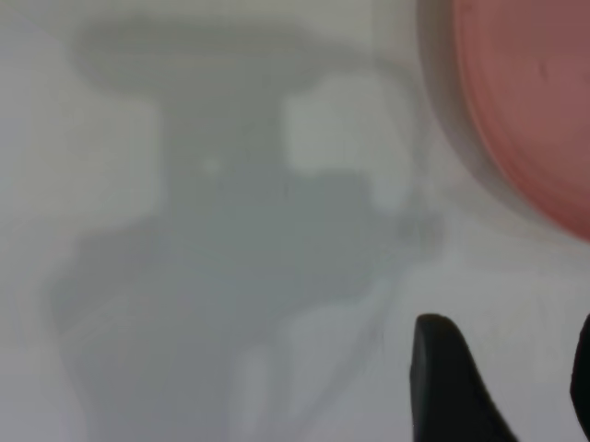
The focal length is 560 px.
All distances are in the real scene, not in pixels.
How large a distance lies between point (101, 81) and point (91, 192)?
0.146 feet

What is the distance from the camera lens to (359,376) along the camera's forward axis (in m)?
0.266

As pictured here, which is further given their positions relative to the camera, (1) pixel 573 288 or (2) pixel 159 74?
(1) pixel 573 288

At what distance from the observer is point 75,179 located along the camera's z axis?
22.9 cm

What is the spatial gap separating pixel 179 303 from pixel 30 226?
0.067 metres

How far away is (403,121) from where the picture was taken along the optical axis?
0.802 ft

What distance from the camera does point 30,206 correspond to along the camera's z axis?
0.751 ft

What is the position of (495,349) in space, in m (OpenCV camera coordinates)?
(0.093, 0.059, 0.273)

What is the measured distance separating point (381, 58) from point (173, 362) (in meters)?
0.159

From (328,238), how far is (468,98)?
0.281ft

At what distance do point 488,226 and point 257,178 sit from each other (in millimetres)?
108

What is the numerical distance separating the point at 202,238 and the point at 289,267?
0.131 feet

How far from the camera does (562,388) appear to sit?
0.121 meters

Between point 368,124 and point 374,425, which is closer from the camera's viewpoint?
point 368,124

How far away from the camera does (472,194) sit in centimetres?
25.6

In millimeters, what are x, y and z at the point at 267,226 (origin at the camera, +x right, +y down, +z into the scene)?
(-15, -1, 245)

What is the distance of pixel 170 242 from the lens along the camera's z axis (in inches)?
9.45

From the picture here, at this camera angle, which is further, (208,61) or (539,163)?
(539,163)

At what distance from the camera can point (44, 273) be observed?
0.235m

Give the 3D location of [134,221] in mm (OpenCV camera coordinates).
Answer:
(-70, -3, 236)

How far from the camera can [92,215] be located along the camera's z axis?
0.765 ft
